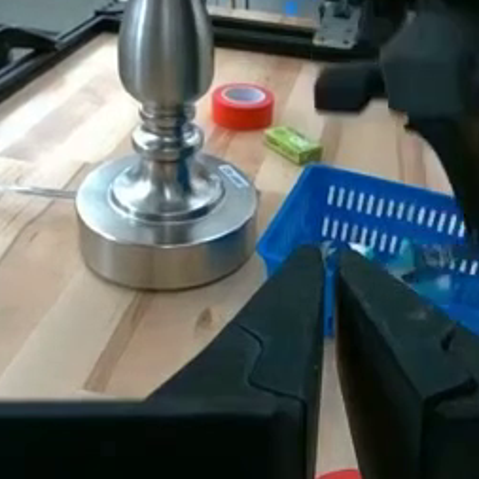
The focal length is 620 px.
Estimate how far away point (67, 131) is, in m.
0.559
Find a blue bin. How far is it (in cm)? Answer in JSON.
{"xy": [345, 207], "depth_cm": 43.4}
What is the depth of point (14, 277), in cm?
39.1
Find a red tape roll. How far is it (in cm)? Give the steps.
Pixel: (243, 103)
Opposite edges: (212, 106), (273, 106)
Span in the image = 273 - 212 = 61 px
Actual span ~ 6.0 cm
Distance = focal length * actual span / span in the image = 620 * 6.0 / 61 = 61.0 cm
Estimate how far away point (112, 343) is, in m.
0.351
